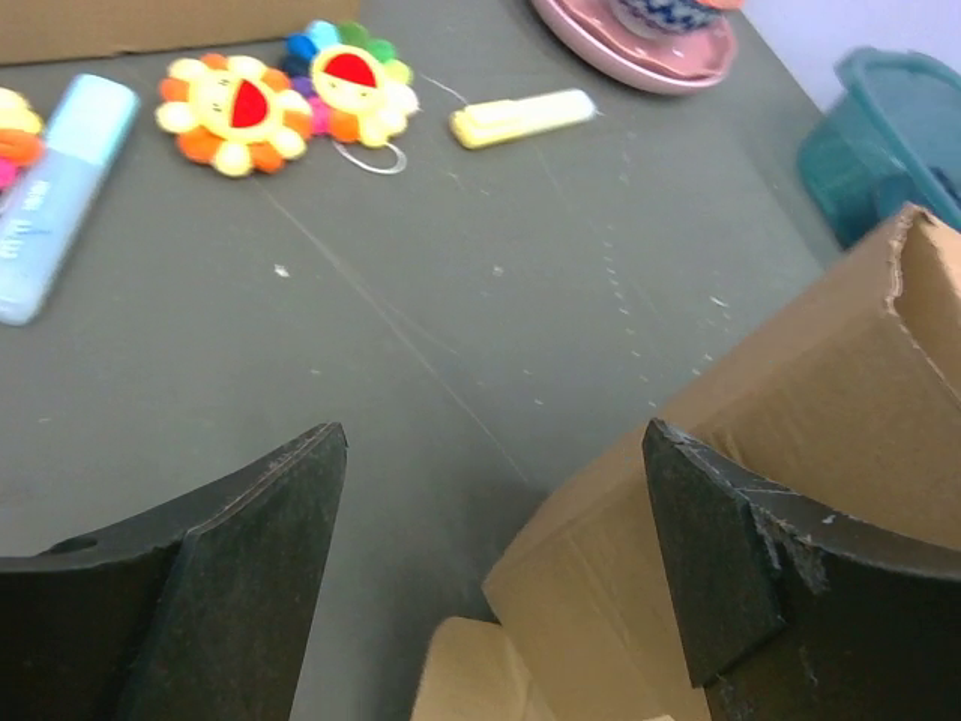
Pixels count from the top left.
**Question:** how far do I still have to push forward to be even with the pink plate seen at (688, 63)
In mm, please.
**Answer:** 408 mm

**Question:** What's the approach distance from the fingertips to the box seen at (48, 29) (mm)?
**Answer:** 191 mm

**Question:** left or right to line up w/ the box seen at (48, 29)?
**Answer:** left

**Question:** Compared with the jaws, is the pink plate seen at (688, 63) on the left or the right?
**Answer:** right

